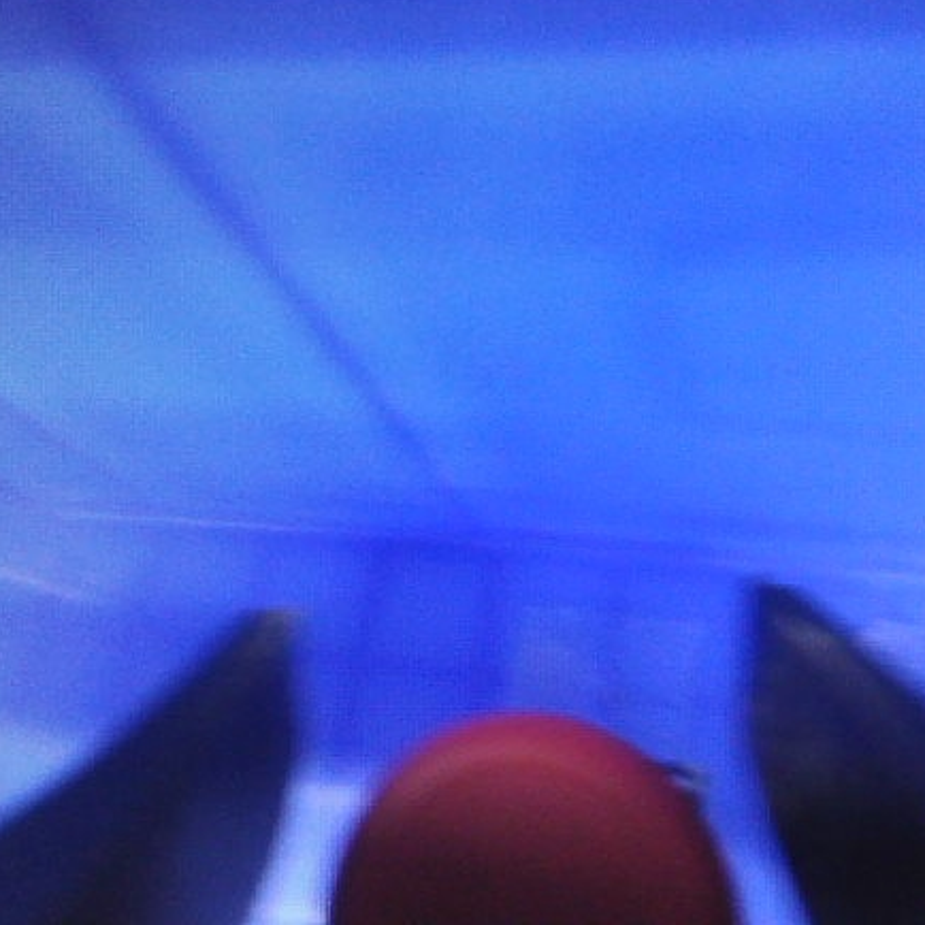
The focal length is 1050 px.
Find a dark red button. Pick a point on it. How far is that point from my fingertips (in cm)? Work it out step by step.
Where the fingertips would meet: at (525, 677), depth ≈ 11.7 cm
Dark red button: at (538, 830), depth ≈ 9.6 cm
Forward = object depth - fingertip depth = 9.6 - 11.7 = -2.1 cm
Right of the fingertips ≈ 0.1 cm
Down from the fingertips ≈ 0.8 cm
Straight-line distance = √(forward² + right² + down²) = √((-2.1)² + 0.1² + 0.8²) = 2.2 cm
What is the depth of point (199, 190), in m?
0.10
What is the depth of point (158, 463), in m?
0.18
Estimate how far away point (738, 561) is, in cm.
17.7
